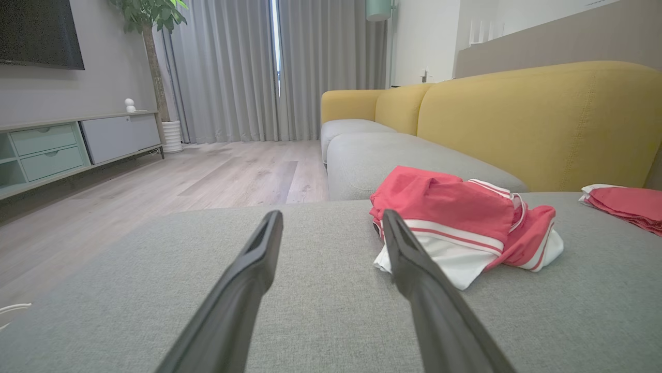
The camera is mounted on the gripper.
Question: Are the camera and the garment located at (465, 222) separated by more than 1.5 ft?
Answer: No.

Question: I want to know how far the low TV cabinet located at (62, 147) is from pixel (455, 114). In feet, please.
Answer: Around 7.7 ft.

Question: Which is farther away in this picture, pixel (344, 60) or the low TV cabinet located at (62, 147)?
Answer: Pixel (344, 60).

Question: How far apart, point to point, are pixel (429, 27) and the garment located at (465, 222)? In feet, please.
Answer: Around 7.9 ft.

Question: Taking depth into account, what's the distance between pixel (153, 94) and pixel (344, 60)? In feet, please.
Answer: Around 7.8 ft.

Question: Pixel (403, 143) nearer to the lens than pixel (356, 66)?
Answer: Yes.

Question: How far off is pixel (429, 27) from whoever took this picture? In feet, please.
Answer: Around 6.8 ft.

